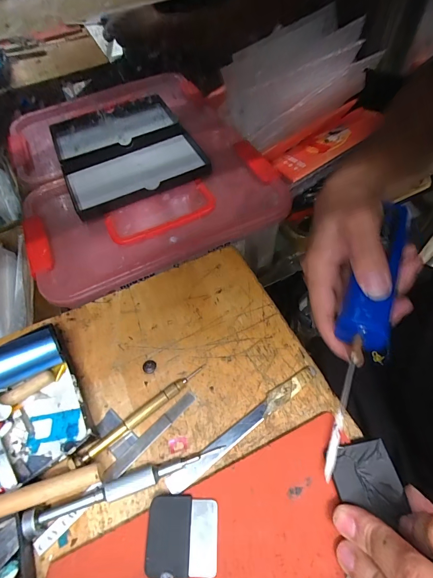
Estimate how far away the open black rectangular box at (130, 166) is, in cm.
43.8
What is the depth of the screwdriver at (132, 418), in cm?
22.8
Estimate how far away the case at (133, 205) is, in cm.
43.7
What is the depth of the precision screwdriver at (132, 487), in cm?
20.2
